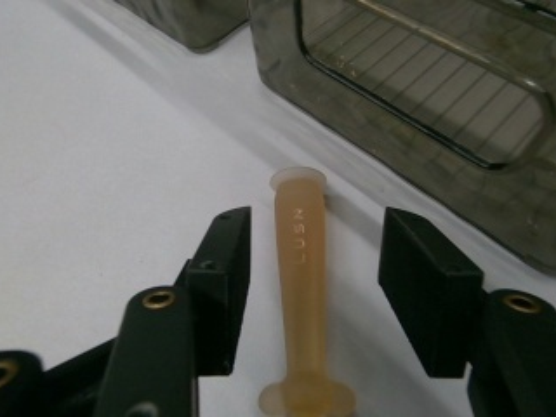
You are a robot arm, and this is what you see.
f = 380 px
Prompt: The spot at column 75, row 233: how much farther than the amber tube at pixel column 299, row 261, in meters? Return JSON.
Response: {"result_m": 0.029}

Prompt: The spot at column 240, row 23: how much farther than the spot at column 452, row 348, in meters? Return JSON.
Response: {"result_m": 0.132}

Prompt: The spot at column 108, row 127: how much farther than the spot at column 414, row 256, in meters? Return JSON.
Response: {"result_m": 0.102}

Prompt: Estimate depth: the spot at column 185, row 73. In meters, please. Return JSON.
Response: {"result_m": 0.194}

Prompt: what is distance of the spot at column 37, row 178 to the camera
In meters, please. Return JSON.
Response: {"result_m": 0.172}

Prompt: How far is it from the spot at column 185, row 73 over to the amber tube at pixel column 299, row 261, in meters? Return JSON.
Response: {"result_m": 0.123}

